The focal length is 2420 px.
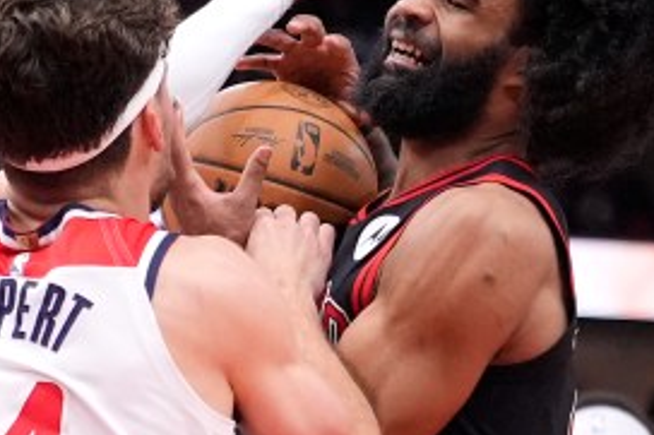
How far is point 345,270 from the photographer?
4176mm

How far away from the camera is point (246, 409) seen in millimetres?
3332

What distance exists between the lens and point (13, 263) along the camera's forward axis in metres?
3.37

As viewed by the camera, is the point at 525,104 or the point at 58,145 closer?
the point at 58,145

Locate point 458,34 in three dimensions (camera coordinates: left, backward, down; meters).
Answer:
(-0.23, -4.23, -0.32)

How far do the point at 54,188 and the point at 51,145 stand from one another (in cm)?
9

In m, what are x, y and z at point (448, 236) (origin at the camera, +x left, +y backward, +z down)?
(-0.20, -3.96, 0.03)

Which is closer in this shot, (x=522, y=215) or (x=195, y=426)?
(x=195, y=426)

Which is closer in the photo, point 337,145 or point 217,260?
point 217,260

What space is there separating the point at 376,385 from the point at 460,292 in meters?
0.20

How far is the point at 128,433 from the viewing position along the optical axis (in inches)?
128

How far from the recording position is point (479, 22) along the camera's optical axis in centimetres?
424

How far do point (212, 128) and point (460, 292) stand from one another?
75cm

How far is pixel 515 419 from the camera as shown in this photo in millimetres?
4072

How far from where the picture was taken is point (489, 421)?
4.05 metres

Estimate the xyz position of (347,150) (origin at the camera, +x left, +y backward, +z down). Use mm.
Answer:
(-38, -4474, -124)

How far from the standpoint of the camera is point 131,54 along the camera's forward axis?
3318 mm

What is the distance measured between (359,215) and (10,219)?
108 cm

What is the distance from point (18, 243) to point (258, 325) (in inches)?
14.7

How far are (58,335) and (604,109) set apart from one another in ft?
4.36

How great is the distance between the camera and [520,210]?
158 inches
